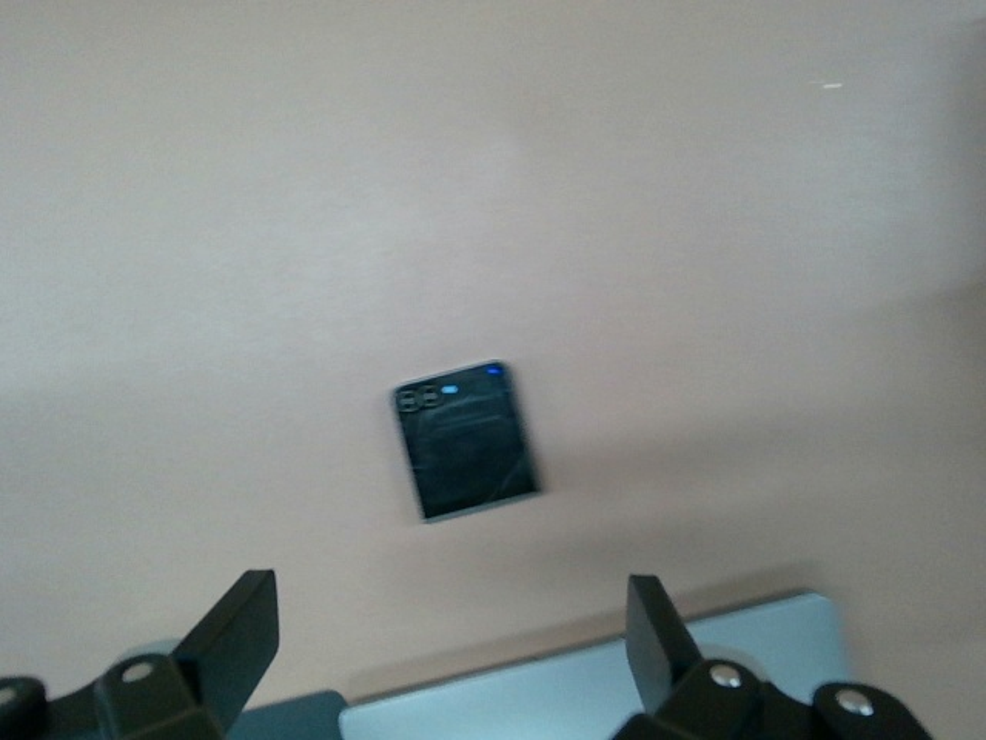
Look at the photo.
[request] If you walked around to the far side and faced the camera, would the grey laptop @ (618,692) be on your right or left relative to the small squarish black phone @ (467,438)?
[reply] left
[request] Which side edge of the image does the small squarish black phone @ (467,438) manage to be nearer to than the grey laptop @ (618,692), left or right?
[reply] left
